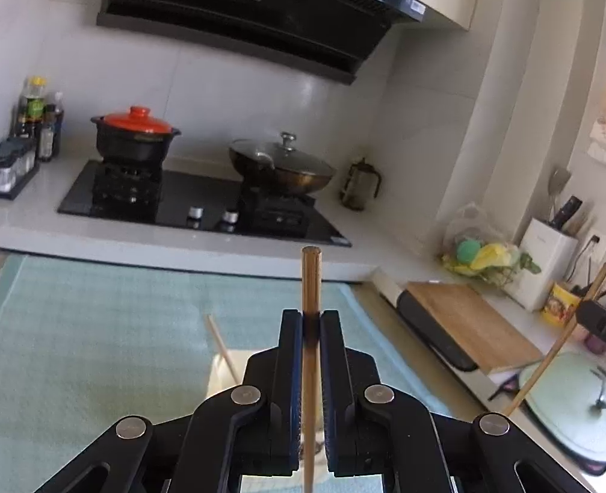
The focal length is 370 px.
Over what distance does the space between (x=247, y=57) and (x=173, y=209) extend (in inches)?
23.54

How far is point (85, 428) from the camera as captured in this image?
359 millimetres

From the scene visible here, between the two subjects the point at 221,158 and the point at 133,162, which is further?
the point at 221,158

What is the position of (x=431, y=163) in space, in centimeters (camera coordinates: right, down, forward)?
(40.0, -25.6, 109.2)

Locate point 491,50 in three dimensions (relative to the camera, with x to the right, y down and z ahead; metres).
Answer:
(0.547, -0.558, 0.866)

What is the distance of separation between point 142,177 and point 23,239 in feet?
1.221

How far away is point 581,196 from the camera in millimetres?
919

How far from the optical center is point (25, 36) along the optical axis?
68.4 centimetres

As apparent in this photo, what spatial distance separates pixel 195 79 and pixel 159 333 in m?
0.863

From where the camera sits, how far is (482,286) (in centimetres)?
99.7

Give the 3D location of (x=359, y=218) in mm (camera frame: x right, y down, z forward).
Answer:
(195, -95, 1270)

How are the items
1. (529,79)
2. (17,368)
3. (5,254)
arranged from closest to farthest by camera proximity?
(17,368) < (5,254) < (529,79)

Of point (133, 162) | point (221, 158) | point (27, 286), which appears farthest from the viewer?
point (221, 158)

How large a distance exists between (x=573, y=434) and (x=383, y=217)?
95.8 cm

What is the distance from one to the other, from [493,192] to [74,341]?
1162 mm

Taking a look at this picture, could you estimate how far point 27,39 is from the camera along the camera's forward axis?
70.9 cm

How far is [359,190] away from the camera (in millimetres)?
1355

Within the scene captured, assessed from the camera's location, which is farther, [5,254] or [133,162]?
[133,162]

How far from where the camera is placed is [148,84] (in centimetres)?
103.6

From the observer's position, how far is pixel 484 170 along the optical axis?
1.053 metres

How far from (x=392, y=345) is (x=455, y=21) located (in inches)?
37.05

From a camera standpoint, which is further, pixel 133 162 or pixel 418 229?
pixel 418 229

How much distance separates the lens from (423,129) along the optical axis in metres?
1.127
